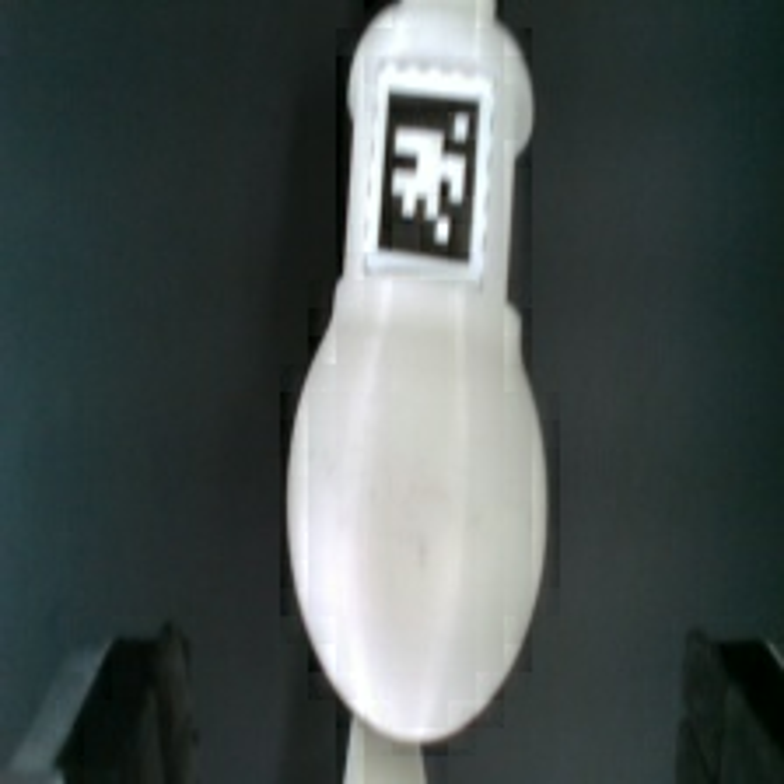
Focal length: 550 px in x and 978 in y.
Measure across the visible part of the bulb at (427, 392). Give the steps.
Physical size ≈ 4.9 cm
Opposite edges: (302, 392), (530, 392)
Apparent size = 530 - 302 = 228 px
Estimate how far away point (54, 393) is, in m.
0.155
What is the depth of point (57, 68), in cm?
15.4
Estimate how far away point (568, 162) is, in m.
0.162
